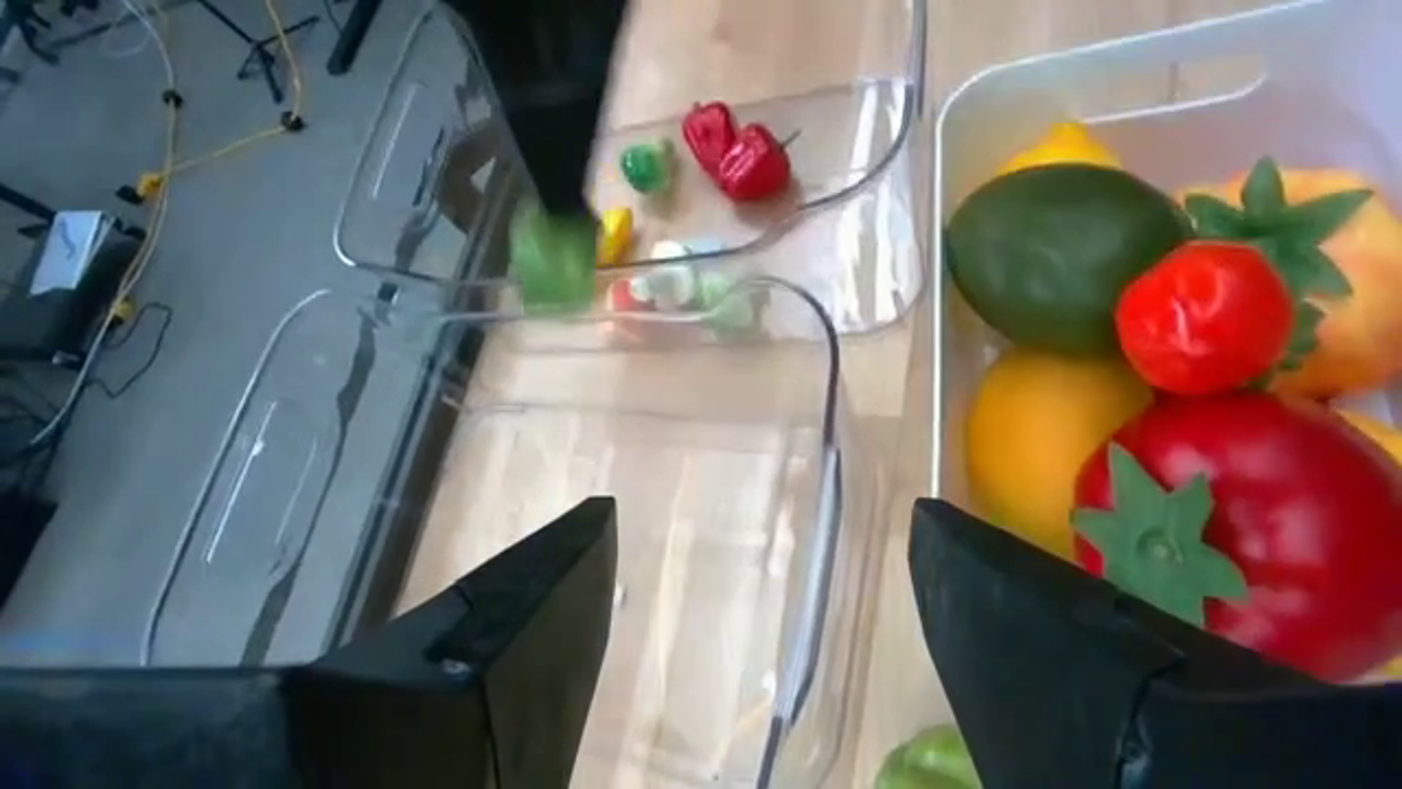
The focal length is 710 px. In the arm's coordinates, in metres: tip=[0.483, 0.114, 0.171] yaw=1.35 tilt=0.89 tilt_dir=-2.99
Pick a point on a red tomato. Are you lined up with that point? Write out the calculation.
Red tomato: pixel (1205, 310)
Going straight down, the gripper lands at: (941, 651)
Error right in the image: about 0.079 m
Error up in the image: about 0.053 m
Image right, in the arm's axes = (cos(yaw), sin(yaw)) = (cos(1.35), sin(1.35)) = (0.219, 0.976)
Image up, in the arm's axes = (-sin(yaw), cos(yaw)) = (-0.976, 0.219)
Move = error right * image right + error up * image up = 0.079 * (0.219, 0.976) + 0.053 * (-0.976, 0.219) = (-0.034, 0.089) m
Goal = tip + move = (0.483, 0.114) + (-0.034, 0.089) = (0.449, 0.203) m
Distance to move = sqrt((-0.034)^2 + 0.089^2) = 0.095 m
Lined up (within 0.02 m)? 0.095 >= 0.02, so no
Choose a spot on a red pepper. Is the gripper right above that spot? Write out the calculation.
Red pepper: pixel (708, 123)
Going straight down, the gripper lands at: (941, 651)
Error right in the image: about -0.071 m
Error up in the image: about 0.252 m
Image right, in the arm's axes = (cos(yaw), sin(yaw)) = (cos(1.35), sin(1.35)) = (0.219, 0.976)
Image up, in the arm's axes = (-sin(yaw), cos(yaw)) = (-0.976, 0.219)
Move = error right * image right + error up * image up = -0.071 * (0.219, 0.976) + 0.252 * (-0.976, 0.219) = (-0.262, -0.014) m
Goal = tip + move = (0.483, 0.114) + (-0.262, -0.014) = (0.221, 0.100) m
Distance to move = sqrt((-0.262)^2 + (-0.014)^2) = 0.262 m
Lined up (within 0.02 m)? 0.262 >= 0.02, so no
